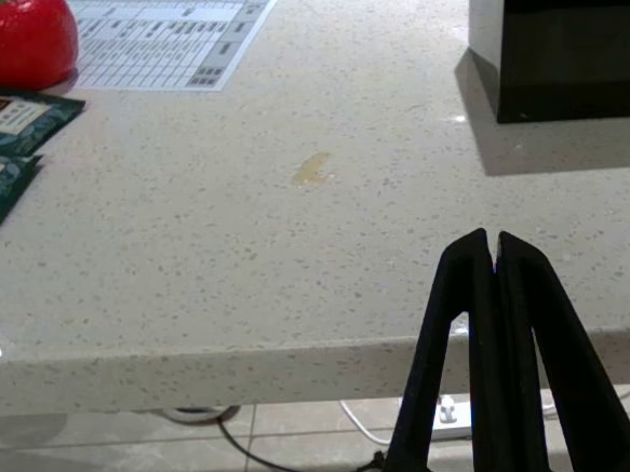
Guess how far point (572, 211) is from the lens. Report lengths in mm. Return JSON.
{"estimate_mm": 381}
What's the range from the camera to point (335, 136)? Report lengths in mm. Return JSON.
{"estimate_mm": 470}
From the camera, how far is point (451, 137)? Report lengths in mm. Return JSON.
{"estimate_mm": 457}
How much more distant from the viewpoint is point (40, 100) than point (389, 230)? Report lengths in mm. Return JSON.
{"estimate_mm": 139}
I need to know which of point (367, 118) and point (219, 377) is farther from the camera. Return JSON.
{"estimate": "point (367, 118)"}
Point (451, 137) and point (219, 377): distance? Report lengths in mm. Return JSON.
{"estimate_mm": 224}
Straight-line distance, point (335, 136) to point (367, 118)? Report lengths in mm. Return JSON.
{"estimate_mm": 31}
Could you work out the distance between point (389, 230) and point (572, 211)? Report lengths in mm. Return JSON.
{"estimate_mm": 104}
